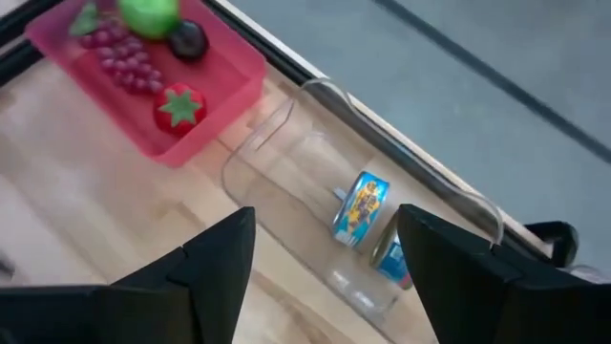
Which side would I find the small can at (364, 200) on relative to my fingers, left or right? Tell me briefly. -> right
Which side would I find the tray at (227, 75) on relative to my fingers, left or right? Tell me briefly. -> left
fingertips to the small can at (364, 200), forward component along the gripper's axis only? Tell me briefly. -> About 0.19 m along the axis.
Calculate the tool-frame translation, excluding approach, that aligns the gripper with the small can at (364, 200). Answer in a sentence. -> Go 0.05 m to the right and 0.09 m down.
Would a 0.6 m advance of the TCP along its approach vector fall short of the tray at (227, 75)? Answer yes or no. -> no
